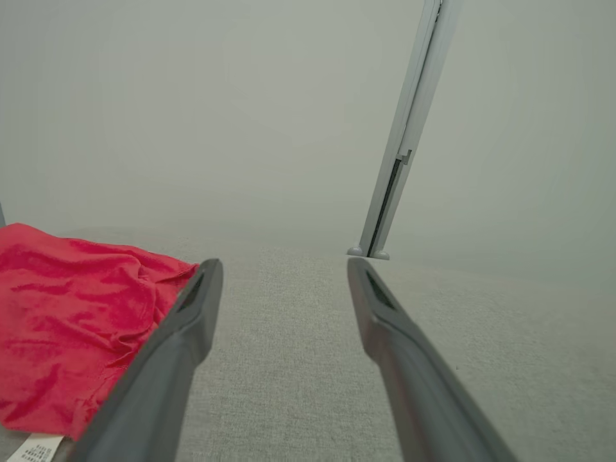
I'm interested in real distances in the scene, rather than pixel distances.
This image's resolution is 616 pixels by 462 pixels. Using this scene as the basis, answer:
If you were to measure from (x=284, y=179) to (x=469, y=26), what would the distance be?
49.1cm

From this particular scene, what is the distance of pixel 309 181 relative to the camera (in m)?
0.768

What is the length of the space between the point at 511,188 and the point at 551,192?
0.338 ft

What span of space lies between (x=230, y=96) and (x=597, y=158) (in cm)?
86.5

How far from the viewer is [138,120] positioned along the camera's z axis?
0.694 m

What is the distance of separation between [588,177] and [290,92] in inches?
29.10

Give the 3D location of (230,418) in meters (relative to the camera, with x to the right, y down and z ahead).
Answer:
(-0.054, 0.130, 0.209)

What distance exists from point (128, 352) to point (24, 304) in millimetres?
98

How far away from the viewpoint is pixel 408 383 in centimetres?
6.4

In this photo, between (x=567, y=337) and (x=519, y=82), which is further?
(x=519, y=82)

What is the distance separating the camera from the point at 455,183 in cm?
78.0

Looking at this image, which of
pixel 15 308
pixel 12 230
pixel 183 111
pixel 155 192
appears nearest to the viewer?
pixel 15 308

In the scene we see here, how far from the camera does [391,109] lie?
71.2 cm

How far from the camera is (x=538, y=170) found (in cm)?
76.9

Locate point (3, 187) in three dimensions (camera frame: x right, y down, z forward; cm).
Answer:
(-76.8, -11.3, 74.0)

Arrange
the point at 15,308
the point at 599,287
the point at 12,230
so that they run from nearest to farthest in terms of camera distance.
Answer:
the point at 15,308 → the point at 12,230 → the point at 599,287

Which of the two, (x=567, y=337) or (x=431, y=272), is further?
(x=431, y=272)

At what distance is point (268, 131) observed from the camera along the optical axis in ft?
2.355

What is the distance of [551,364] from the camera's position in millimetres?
317

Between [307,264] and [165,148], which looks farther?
[165,148]

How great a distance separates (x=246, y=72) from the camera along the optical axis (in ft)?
2.196

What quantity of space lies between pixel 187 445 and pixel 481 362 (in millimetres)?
269

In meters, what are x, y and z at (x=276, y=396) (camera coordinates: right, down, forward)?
(-0.023, 0.125, 0.230)
